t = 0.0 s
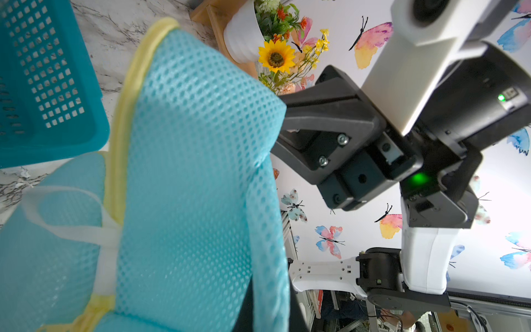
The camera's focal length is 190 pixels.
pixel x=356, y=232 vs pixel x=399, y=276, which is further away pixel x=356, y=232
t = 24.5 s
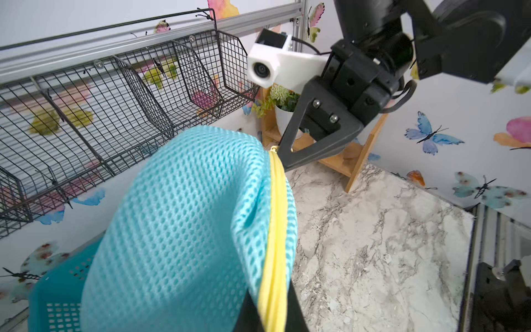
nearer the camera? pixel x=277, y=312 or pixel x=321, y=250 pixel x=277, y=312
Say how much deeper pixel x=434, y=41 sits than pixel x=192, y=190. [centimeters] about 6.0 cm
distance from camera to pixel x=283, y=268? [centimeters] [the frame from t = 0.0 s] about 7.2 cm
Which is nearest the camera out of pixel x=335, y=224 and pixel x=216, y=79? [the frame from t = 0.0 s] pixel x=216, y=79
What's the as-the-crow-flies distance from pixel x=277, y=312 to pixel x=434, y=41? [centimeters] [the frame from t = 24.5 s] about 21.6 cm
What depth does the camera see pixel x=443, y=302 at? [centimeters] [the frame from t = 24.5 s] about 41.8 cm
